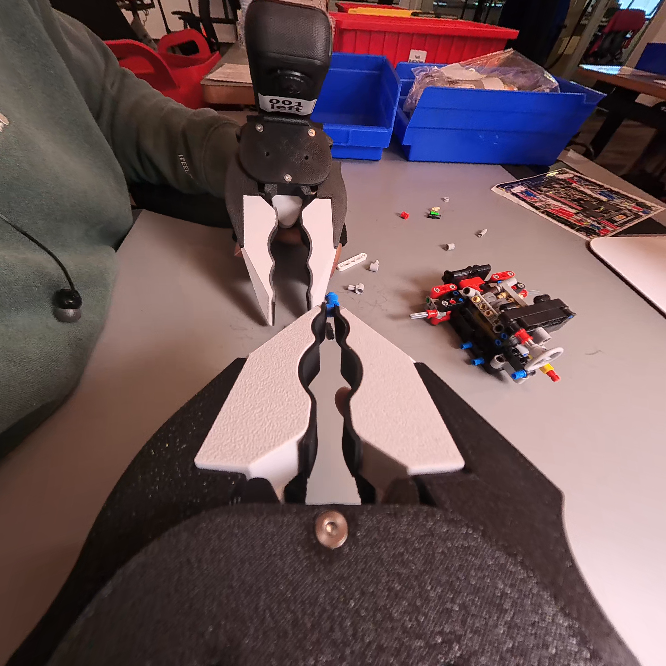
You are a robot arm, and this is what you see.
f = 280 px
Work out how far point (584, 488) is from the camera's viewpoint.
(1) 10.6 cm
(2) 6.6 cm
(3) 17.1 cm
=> (3)
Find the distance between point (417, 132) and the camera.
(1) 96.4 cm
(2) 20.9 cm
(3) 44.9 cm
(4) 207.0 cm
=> (3)
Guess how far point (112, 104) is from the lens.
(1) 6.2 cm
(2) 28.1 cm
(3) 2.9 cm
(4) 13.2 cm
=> (2)
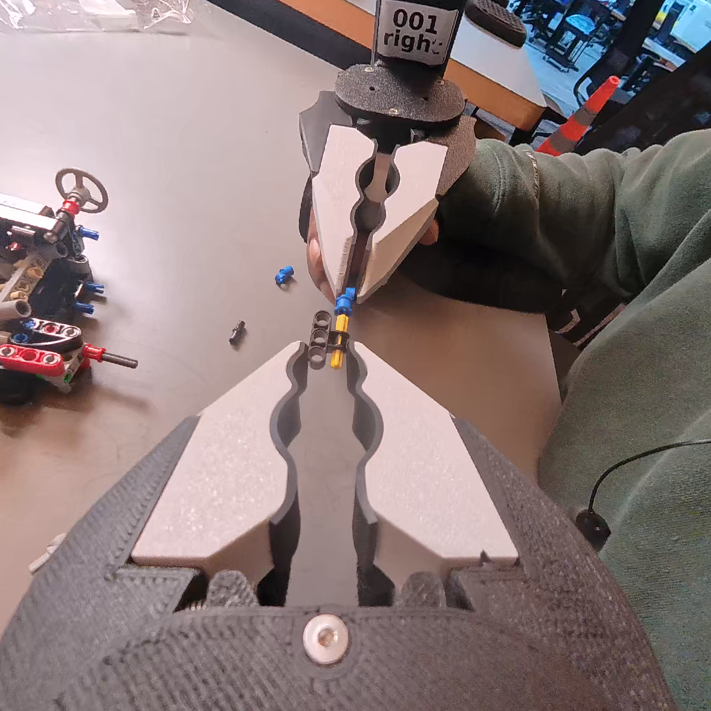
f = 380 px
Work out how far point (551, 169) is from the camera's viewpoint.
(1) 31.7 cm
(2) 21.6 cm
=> (1)
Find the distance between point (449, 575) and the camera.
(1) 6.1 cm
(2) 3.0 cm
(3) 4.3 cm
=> (1)
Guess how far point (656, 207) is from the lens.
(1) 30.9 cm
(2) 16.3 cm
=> (1)
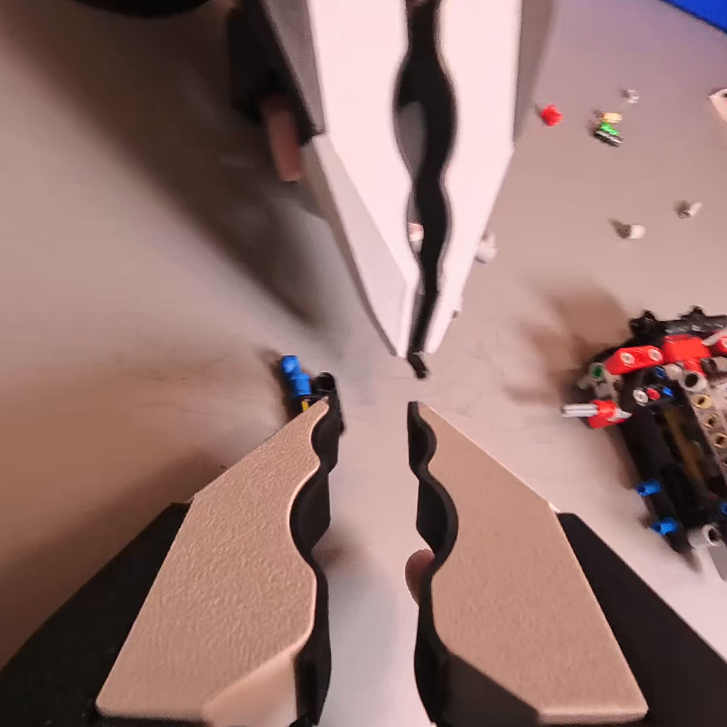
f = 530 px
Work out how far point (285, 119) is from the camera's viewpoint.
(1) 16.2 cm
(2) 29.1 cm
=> (1)
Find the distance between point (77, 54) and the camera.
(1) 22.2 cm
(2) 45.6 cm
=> (1)
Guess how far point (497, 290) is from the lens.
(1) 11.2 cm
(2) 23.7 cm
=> (2)
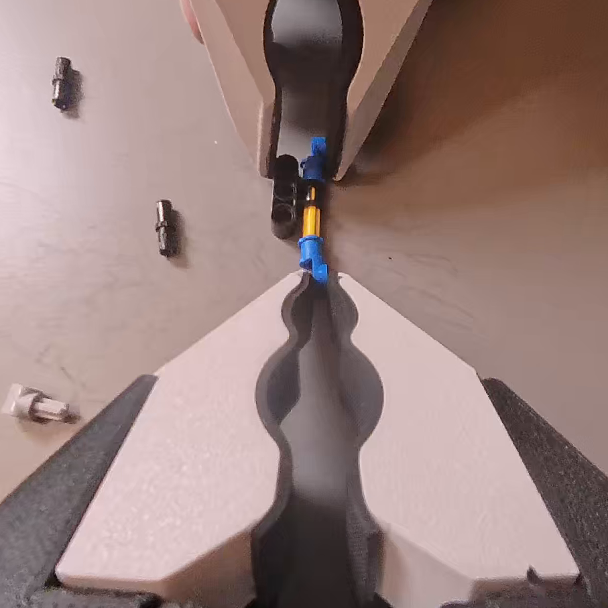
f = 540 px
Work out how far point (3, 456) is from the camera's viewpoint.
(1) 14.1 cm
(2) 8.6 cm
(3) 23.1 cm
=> (1)
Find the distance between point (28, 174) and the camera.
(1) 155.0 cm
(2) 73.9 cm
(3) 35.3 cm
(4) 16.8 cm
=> (4)
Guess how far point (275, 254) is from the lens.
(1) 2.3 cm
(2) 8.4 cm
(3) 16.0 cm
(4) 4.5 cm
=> (3)
